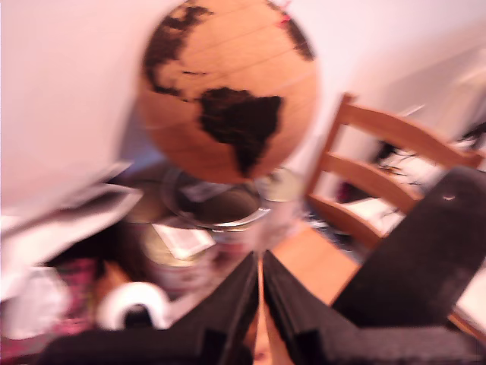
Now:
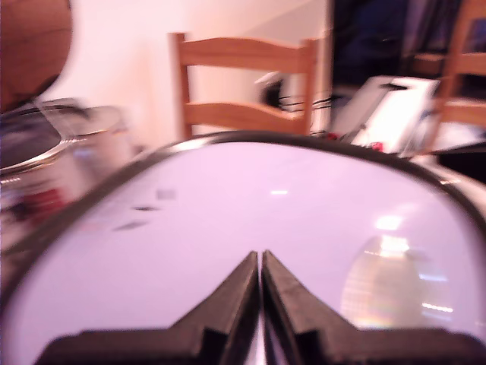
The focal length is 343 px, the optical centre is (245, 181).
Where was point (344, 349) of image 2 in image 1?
on the gripper
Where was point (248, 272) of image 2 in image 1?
on the gripper
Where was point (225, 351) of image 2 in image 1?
on the gripper
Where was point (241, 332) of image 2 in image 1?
on the gripper
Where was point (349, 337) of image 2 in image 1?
on the gripper
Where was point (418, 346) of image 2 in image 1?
on the gripper
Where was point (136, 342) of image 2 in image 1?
on the gripper
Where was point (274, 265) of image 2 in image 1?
on the gripper
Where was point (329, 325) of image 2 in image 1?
on the gripper
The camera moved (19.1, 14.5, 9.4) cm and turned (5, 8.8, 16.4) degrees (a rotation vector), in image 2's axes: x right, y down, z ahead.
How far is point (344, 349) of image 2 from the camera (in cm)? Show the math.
Match in image 1: it moves with the camera, so can't triangulate
Depth: about 5.3 cm
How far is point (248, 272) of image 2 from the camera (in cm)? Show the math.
Match in image 1: it moves with the camera, so can't triangulate
Depth: about 11.0 cm
